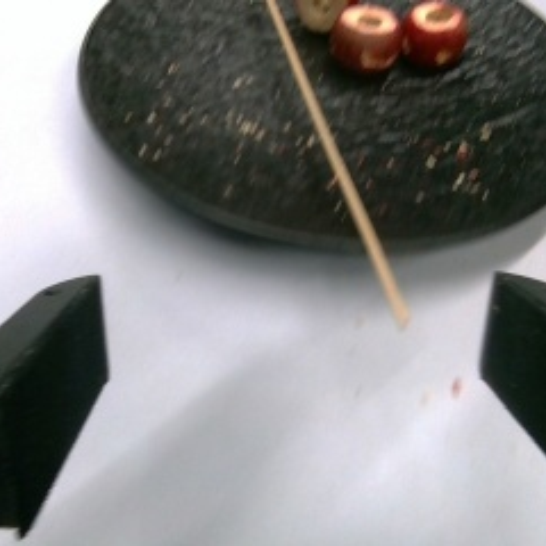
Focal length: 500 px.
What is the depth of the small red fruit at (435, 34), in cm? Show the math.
Real size ≈ 2.7 cm
Opposite edges: (403, 34), (467, 34)
Size in pixels = 467 - 403 = 64 px
Depth = focal length × real size / size in pixels = 500 × 2.7 / 64 = 21.1 cm
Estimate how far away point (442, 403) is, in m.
0.148
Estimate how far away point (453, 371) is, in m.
0.153
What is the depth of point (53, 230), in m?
0.178
